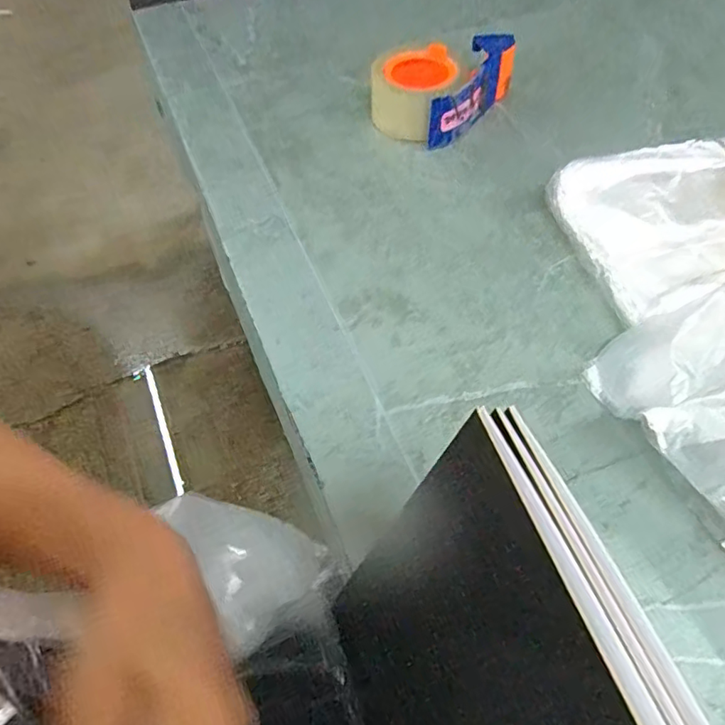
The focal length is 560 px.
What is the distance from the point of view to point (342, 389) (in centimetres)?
42.8

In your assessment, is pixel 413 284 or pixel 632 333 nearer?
pixel 632 333

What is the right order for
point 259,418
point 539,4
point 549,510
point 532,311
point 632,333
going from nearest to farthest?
point 549,510, point 632,333, point 532,311, point 539,4, point 259,418

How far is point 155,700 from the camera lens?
18.9 cm

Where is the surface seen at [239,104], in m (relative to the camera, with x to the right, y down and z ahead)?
(-0.141, -0.295, 0.646)

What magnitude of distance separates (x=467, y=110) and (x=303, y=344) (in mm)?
324

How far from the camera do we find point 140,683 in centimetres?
19.1

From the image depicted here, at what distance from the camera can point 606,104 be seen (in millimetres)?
626

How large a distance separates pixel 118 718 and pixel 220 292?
1518mm

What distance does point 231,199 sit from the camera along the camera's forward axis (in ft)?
1.78

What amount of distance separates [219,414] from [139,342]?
369 mm

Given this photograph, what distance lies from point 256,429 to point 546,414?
3.297 feet

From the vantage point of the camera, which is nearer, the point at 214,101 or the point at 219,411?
the point at 214,101

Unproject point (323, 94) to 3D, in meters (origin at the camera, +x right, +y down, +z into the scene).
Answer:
(-0.045, -0.312, 0.655)

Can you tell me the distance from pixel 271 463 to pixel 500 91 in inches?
36.48

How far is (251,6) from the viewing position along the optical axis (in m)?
0.78

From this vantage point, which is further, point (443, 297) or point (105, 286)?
point (105, 286)

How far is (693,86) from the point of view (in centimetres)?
67.8

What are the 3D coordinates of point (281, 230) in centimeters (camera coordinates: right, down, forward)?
(-7.5, -12.3, 52.4)

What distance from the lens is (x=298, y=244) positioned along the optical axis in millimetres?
512

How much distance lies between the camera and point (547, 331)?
460 millimetres

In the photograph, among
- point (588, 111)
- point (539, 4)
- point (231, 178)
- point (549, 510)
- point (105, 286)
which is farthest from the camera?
point (105, 286)

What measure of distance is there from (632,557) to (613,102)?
1.658 ft
